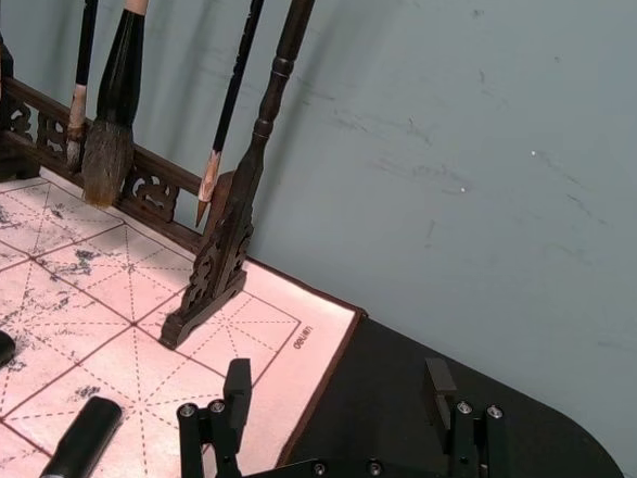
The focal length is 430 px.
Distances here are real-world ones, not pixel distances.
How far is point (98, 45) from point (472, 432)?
45.9 centimetres

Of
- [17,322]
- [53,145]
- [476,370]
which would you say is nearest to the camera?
[17,322]

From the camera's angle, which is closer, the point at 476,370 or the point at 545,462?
the point at 545,462

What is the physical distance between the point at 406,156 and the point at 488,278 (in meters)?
0.134

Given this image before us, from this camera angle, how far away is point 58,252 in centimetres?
34.1

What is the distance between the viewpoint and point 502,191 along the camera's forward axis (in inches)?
14.20

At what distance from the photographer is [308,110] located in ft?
1.250

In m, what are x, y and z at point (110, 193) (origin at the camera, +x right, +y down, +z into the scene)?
(-0.153, -0.033, 0.311)

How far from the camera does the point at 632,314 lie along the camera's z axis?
1.198ft

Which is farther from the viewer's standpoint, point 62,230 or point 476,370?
point 476,370

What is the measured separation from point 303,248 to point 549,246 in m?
0.221

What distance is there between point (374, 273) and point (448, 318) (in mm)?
83

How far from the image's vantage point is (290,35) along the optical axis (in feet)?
0.810

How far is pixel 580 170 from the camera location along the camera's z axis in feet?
1.117

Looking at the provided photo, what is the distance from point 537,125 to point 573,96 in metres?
0.032

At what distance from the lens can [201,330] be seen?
1.065 feet

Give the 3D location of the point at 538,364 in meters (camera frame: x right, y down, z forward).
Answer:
(0.207, 0.118, 0.400)

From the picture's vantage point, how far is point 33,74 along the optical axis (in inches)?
17.48

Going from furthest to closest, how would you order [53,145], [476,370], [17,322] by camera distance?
1. [476,370]
2. [53,145]
3. [17,322]

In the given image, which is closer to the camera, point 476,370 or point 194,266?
point 194,266

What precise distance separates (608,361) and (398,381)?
0.198 metres

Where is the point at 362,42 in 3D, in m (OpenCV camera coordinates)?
(0.037, -0.163, 0.353)

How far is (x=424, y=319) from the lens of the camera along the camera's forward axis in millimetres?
415
